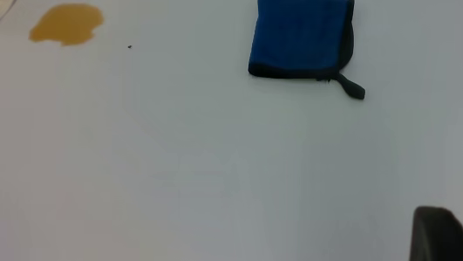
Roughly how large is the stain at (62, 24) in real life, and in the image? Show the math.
True span ~ 7.1 cm
Opposite edges: (37, 24), (100, 24)
Span in the image = 100 - 37 = 63 px
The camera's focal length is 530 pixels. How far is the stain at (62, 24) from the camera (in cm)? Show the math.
Distance = focal length * true span / span in the image = 530 * 7.1 / 63 = 59.7 cm
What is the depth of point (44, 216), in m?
0.485
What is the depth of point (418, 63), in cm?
57.3
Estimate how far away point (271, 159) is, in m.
0.513
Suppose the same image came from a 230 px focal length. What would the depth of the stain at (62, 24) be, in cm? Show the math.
Distance = focal length * true span / span in the image = 230 * 7.1 / 63 = 25.9 cm
